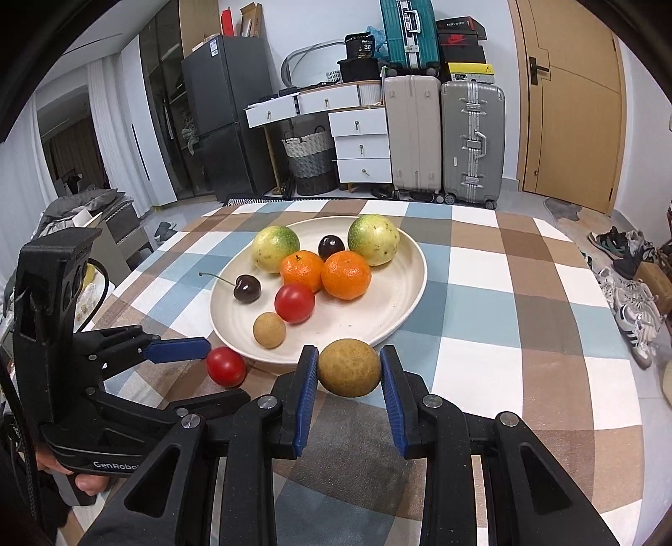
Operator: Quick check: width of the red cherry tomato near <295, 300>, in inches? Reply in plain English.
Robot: The span of the red cherry tomato near <295, 300> from edge to edge is 1.3 in.
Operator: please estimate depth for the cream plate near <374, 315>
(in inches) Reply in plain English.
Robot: Measured from the camera, the cream plate near <374, 315> is 8.4 in away.
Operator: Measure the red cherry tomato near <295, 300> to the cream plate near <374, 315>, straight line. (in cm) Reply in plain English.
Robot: The distance separating the red cherry tomato near <295, 300> and the cream plate near <374, 315> is roughly 6.6 cm.
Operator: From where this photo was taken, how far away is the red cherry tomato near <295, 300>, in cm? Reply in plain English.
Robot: Looking through the camera, the red cherry tomato near <295, 300> is about 19.8 cm away.
